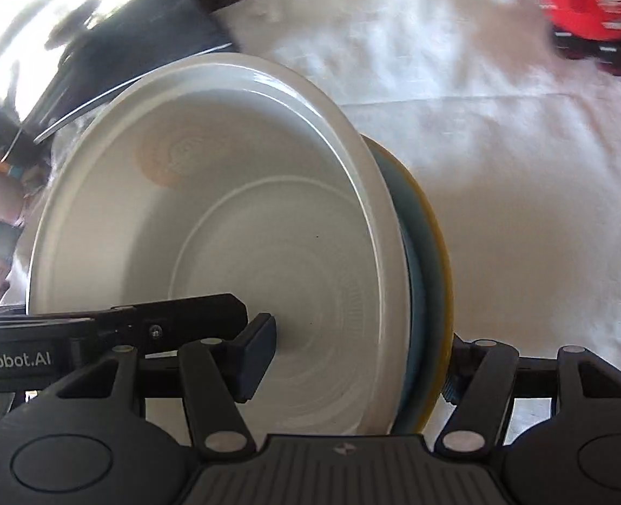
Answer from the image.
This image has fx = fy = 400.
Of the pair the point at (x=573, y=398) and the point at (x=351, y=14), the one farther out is the point at (x=351, y=14).
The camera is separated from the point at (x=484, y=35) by 11.7 inches.
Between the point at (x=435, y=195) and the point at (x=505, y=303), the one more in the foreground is the point at (x=505, y=303).
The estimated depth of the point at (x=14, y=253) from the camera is 30.0 inches.
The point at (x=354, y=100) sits 14.8 inches from the camera.
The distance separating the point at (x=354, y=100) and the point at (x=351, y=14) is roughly 3.7 inches.
